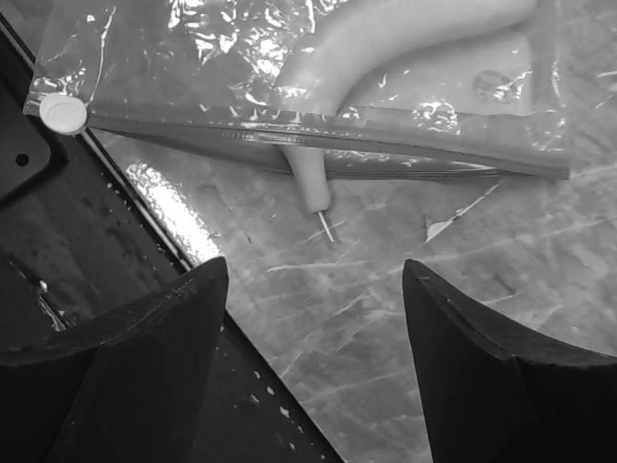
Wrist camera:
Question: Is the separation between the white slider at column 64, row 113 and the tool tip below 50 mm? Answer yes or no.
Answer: no

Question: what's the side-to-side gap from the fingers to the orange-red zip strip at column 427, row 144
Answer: 48 mm right

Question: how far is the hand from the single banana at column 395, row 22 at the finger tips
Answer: 130 mm

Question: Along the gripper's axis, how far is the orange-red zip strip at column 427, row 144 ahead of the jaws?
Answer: 63 mm

